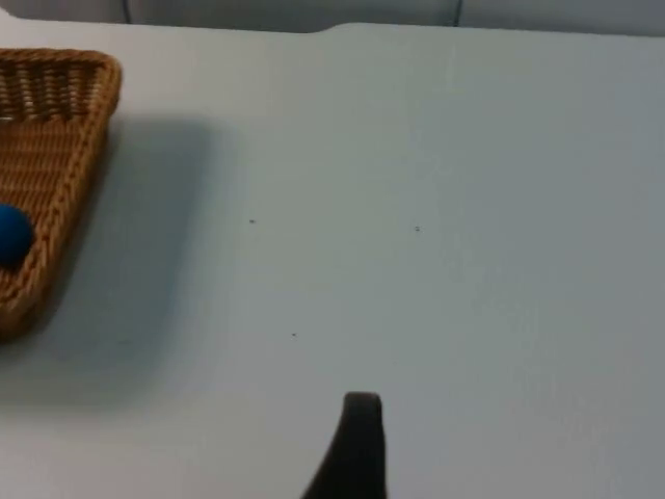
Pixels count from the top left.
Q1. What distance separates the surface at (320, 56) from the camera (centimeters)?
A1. 69.5 centimeters

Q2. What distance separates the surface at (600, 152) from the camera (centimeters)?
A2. 59.1 centimeters

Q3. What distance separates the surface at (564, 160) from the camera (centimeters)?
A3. 58.3 centimeters

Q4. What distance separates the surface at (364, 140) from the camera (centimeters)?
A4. 60.1 centimeters

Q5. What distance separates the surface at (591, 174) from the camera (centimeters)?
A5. 57.1 centimeters

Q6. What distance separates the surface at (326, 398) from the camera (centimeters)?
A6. 42.5 centimeters

